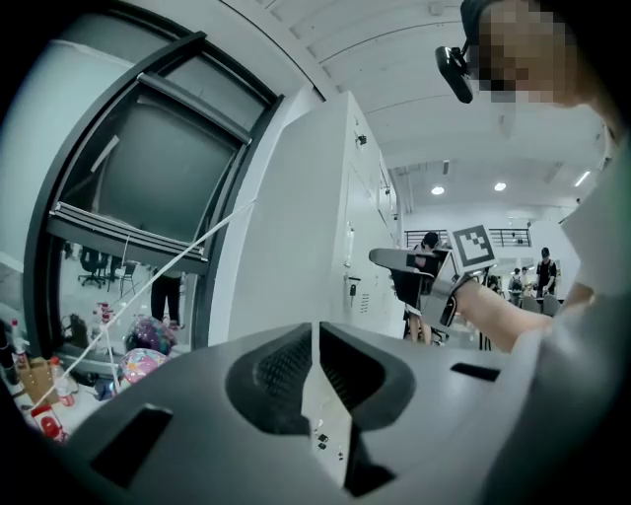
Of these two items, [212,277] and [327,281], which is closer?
[327,281]

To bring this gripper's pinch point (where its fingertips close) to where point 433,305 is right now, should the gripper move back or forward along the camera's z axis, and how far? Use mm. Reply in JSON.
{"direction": "forward", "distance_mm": 61}

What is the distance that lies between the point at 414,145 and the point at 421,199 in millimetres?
4908

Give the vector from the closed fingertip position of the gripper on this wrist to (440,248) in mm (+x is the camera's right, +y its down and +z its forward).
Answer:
(174, -59, 71)

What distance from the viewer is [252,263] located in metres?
0.474

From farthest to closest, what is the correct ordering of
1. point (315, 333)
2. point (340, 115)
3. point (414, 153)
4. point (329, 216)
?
point (414, 153), point (340, 115), point (329, 216), point (315, 333)

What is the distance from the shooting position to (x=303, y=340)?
0.092 m

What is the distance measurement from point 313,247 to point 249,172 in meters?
0.720

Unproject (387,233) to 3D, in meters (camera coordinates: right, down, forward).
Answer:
(0.384, -0.099, 0.742)

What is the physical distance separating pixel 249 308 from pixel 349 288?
310 millimetres

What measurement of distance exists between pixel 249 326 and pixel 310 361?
392mm

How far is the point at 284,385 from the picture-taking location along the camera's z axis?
7.1 centimetres

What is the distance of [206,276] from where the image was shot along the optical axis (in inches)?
26.23

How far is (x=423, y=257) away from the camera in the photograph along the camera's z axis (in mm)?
192

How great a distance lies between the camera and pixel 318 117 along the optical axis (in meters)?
0.486

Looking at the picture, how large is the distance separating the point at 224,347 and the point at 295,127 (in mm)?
834

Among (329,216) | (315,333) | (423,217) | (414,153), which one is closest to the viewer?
(315,333)

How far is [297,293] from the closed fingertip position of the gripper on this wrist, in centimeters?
22.7

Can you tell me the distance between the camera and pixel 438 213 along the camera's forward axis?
16.031ft

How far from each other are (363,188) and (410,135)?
1876mm

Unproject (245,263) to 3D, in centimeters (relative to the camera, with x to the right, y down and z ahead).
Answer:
(-25.0, 4.3, 50.2)

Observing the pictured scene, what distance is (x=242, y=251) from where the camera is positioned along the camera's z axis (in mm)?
549

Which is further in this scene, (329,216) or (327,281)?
(329,216)

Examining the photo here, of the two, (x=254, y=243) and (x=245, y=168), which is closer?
(x=254, y=243)

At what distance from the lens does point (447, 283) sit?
0.155m

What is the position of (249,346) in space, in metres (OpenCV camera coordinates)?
(-0.035, 0.050, 0.067)

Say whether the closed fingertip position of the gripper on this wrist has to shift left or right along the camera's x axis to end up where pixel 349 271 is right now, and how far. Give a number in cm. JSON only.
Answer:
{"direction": "right", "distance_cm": 7.4}
